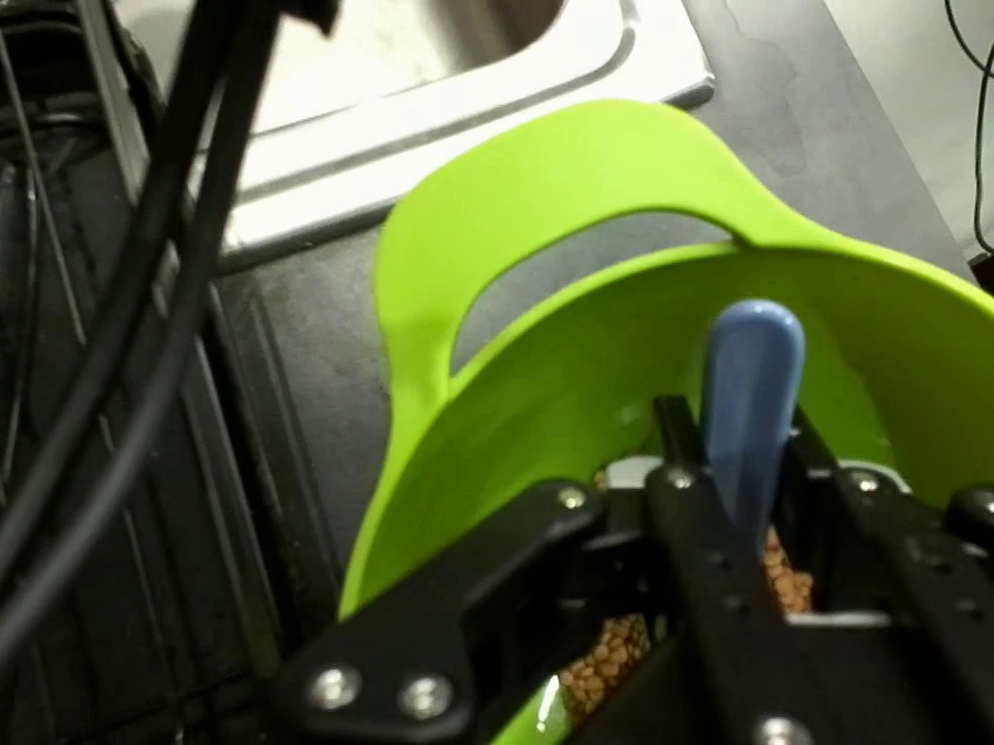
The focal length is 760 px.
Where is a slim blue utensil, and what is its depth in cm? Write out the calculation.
Pixel: (757, 337)
Edges: (701, 416), (789, 429)
Size in pixels = sqrt((789 - 701)^2 + (429 - 416)^2) = 89 px
Real size: about 1.7 cm
Depth = focal length * real size / size in pixels = 760 * 1.7 / 89 = 14.5 cm
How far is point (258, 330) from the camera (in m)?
0.26
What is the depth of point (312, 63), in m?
0.42
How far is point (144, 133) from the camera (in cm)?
22.2
